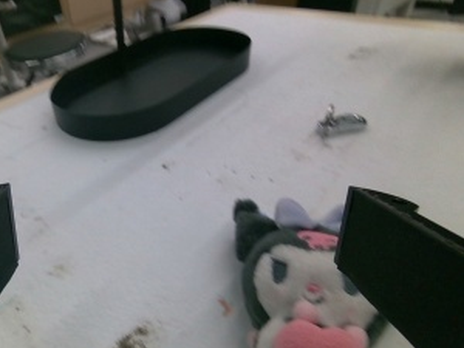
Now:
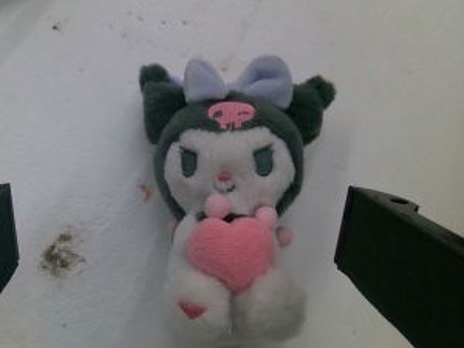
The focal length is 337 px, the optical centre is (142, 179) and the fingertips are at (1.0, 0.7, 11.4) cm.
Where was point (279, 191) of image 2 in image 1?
[367, 313]
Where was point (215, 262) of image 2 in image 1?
out of view
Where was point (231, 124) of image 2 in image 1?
[319, 246]
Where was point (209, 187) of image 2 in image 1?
[298, 295]
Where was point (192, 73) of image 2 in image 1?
[284, 206]
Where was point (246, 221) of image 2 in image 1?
[336, 330]
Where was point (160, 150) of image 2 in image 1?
[249, 262]
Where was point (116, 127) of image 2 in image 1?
[204, 247]
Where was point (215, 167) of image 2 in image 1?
[305, 277]
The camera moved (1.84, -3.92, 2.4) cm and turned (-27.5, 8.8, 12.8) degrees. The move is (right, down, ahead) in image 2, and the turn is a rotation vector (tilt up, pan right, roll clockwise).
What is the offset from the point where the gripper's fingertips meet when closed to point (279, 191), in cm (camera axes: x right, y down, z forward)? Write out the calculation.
Match in image 1: (367, 313)
Lens distortion: small
Corrected for the turn = (367, 313) rotated by (27.5, -8.8, -12.8) degrees = (296, 101)
Disparity in y = 101 - 191 = -90 px
Pixels from centre = 101 - 179 = -78 px
Depth = (focal length * move down - pixels from centre * move ahead) / disparity = (337 * (-3.92) - (-78) * 2.4) / (-90) = (-1321.04 - (-187.2)) / (-90) = -1133.84 / (-90) = 12.6 cm
Right of the camera = (x - centre x) * depth / focal length = (279 - 142) * 12.6 / 337 = 5.1 cm
Down from the camera = (y - centre y) * depth / focal length = (191 - 179) * 12.6 / 337 = 0.4 cm
From the fingertips = (right, down, depth) - fingertips = (5.1, 0.4, 12.6) - (1.0, 0.7, 11.4) = (4.1, -0.3, 1.2) cm
Between the fingers? maybe
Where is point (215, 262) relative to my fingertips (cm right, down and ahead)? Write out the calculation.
Match in image 1: out of view, so can't triangulate
Estimated depth: about 11.2 cm
Right of the camera = (x - centre x) * depth / focal length = (215 - 142) * 11.2 / 337 = 2.4 cm
Down from the camera = (y - centre y) * depth / focal length = (262 - 179) * 11.2 / 337 = 2.8 cm
From the fingertips = (right, down, depth) - fingertips = (2.4, 2.8, 11.2) - (1.0, 0.7, 11.4) = (1.4, 2.1, -0.2) cm
Between the fingers? no
